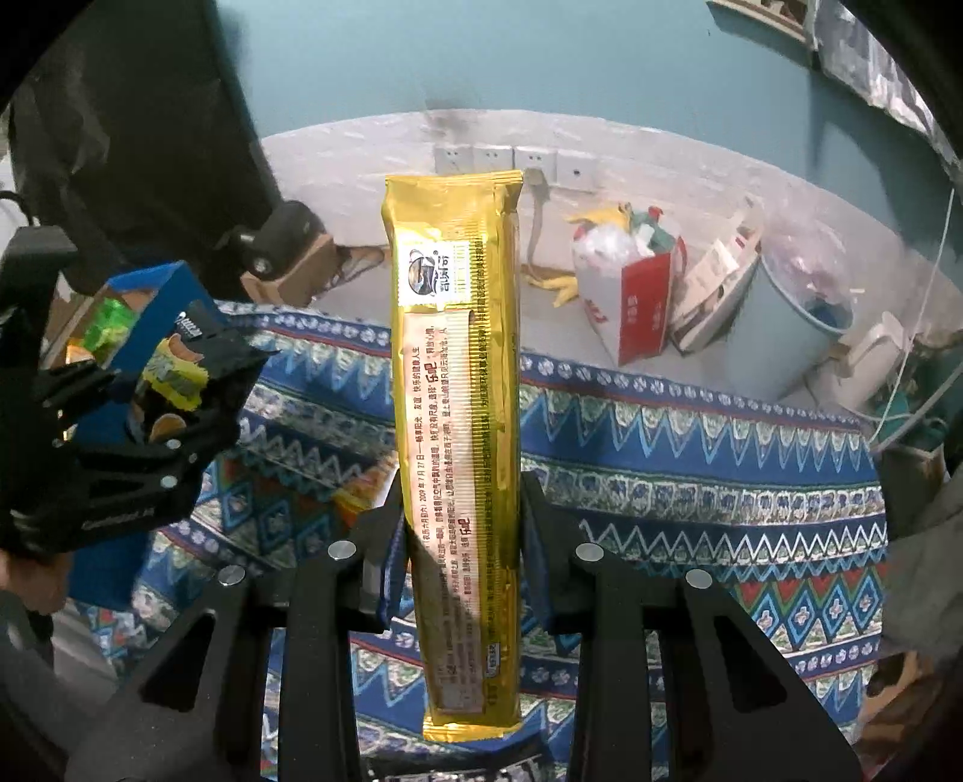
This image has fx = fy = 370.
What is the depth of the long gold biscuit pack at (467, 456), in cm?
9.4
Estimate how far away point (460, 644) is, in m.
0.091
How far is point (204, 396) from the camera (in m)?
0.152
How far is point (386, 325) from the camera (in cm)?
29.6
